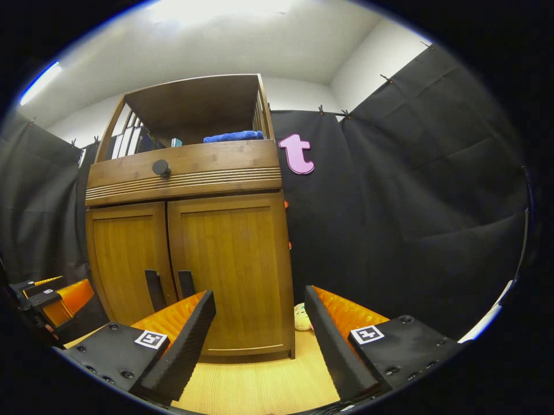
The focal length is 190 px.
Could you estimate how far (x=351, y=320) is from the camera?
8.4 cm

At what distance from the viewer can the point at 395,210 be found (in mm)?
885

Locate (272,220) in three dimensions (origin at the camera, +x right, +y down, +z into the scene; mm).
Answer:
(-10, 35, 442)

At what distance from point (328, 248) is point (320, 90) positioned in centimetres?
222.6

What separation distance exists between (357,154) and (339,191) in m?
0.333

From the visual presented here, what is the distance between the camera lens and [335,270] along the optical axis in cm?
106.0

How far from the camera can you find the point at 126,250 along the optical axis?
0.352 metres

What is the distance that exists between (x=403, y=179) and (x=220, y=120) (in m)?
1.032

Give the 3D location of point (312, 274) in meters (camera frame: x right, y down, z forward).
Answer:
(0.224, 0.457, 1.039)

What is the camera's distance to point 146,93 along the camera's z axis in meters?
0.480

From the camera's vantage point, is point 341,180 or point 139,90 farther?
point 341,180

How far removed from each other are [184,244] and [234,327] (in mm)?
286

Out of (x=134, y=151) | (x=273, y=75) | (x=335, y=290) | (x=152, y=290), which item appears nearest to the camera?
(x=152, y=290)

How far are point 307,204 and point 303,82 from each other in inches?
80.28

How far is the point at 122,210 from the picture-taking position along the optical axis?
0.359 metres

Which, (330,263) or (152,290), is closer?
(152,290)

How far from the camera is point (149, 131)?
0.730 m

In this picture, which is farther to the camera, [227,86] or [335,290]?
[335,290]

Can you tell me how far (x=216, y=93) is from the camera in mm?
612

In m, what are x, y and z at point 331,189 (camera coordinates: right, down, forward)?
(0.352, -0.128, 1.148)

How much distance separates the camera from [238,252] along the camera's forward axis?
416 millimetres

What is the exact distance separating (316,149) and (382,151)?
45.3 cm

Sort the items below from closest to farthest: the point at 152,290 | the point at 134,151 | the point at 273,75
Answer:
the point at 152,290
the point at 134,151
the point at 273,75
